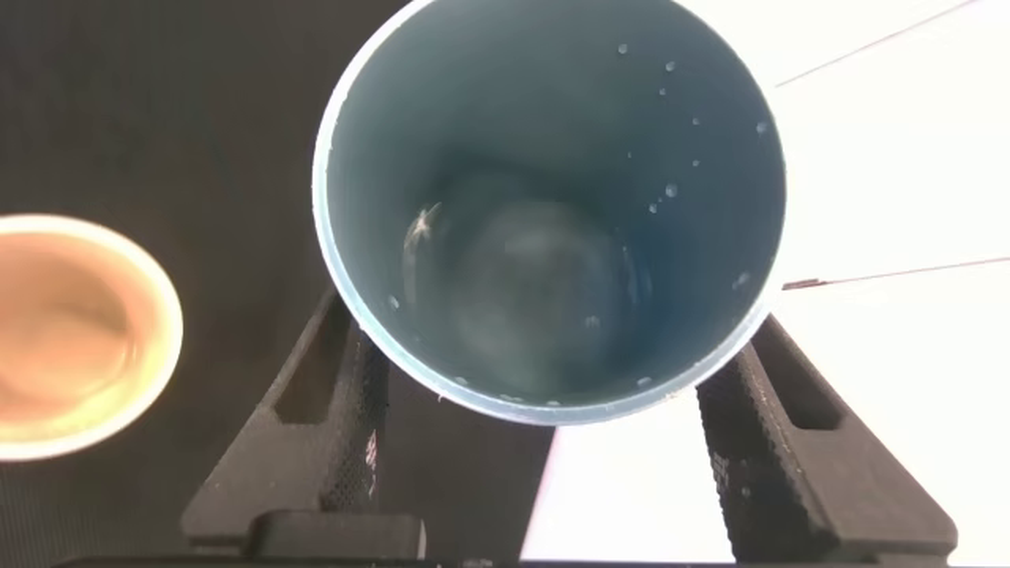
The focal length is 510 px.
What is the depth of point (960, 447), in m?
0.273
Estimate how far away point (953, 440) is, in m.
0.276
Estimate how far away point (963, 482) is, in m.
0.267
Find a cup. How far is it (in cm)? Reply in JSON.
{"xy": [89, 300], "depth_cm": 24.8}
